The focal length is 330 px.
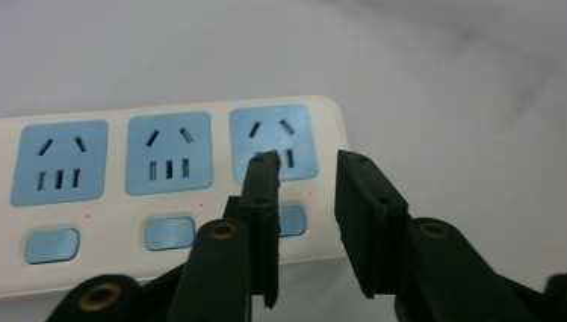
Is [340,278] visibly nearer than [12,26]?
Yes

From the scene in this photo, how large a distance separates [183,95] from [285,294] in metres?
0.114

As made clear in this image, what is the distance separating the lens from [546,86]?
7.75 inches

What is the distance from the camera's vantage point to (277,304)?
5.72 inches

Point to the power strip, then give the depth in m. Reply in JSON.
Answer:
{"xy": [148, 194], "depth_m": 0.128}

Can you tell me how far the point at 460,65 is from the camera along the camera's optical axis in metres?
0.198

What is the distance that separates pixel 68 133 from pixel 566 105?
0.263 metres

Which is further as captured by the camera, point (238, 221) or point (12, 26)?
point (12, 26)

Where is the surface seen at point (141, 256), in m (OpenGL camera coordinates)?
(-0.052, -0.035, -0.120)

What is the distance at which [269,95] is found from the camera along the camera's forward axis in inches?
7.17

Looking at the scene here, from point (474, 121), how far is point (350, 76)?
74 mm

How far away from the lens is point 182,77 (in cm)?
18.3

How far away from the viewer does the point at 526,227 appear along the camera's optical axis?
0.541 ft

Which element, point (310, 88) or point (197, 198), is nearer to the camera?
point (197, 198)

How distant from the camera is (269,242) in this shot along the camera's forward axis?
77 mm

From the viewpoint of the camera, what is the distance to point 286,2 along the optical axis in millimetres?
207

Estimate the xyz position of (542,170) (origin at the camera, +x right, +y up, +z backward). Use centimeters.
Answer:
(14.0, -0.5, -17.7)

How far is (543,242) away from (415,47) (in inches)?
4.96
